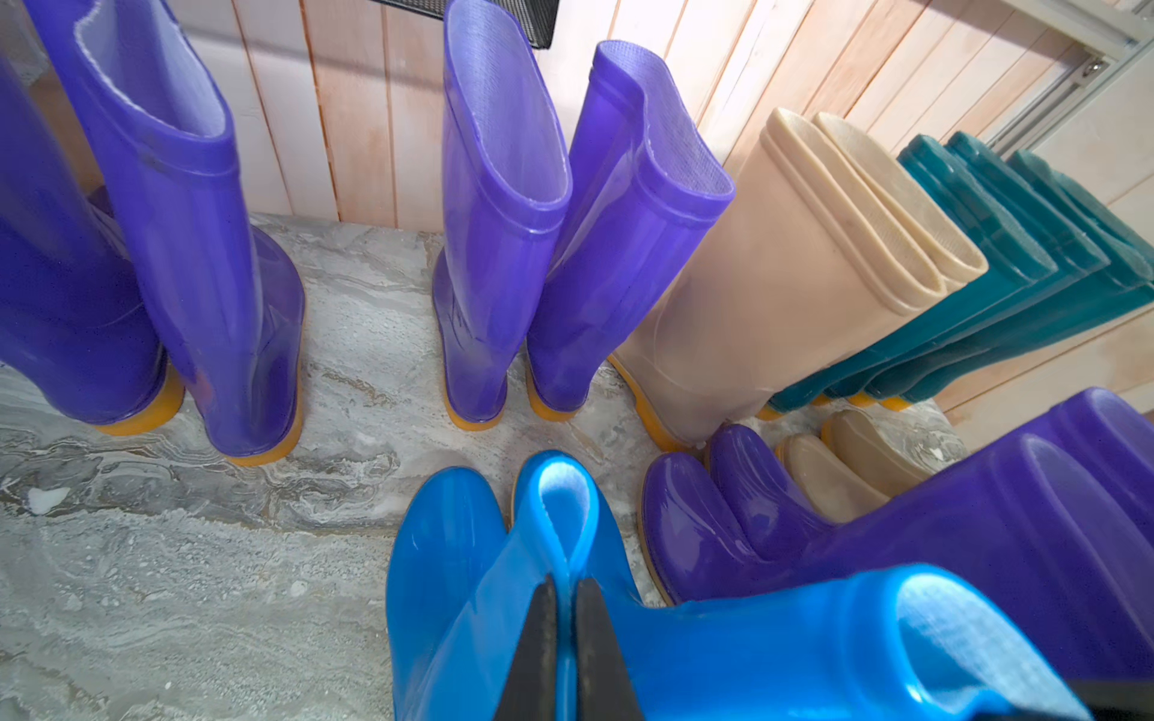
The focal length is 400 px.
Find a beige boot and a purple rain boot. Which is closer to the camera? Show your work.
Beige boot: at (807, 274), depth ~ 25.7 cm
Purple rain boot: at (655, 191), depth ~ 20.1 cm
Compare the depths: 20.1 < 25.7
Answer: purple rain boot
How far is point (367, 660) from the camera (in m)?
0.277
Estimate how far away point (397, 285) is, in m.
0.455
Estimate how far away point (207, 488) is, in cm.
30.5
